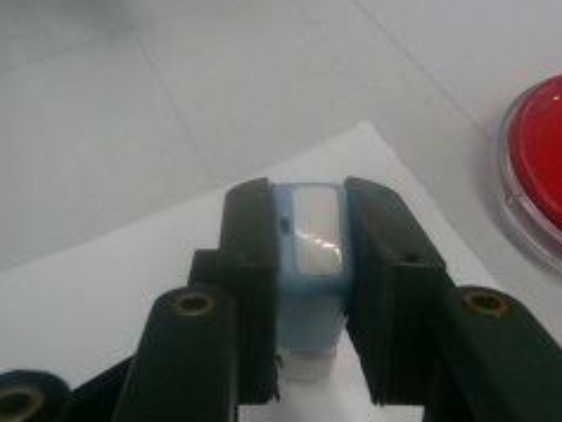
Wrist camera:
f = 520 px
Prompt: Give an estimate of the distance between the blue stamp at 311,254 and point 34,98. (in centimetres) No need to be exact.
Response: Close to 15 cm.

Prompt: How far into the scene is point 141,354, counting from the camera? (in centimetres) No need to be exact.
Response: That's 6 cm.

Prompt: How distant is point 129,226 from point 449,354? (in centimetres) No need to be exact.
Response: About 12 cm apart.

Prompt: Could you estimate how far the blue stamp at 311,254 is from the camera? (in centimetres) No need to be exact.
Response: The blue stamp at 311,254 sits about 9 cm away.

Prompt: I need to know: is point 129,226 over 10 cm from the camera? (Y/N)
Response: Y

